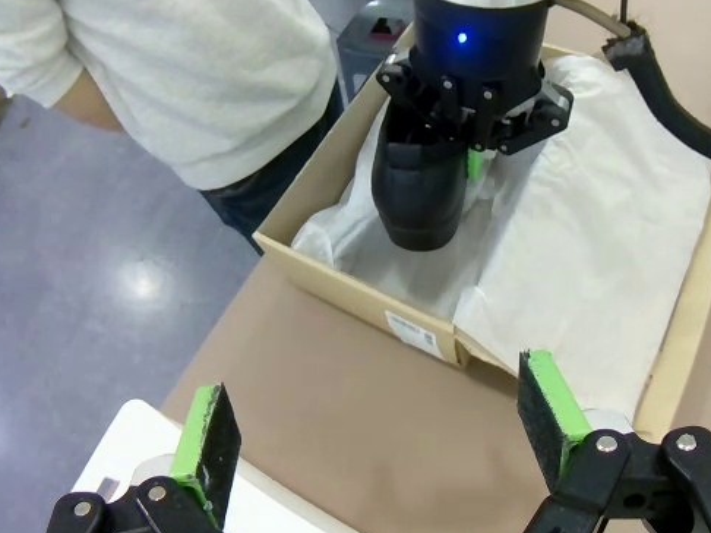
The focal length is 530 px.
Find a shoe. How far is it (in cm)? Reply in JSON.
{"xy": [419, 169], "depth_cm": 34.9}
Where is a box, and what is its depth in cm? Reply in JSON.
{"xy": [318, 188], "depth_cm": 55.3}
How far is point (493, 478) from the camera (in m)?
0.439
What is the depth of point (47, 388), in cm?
165.8
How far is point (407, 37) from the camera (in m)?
0.606
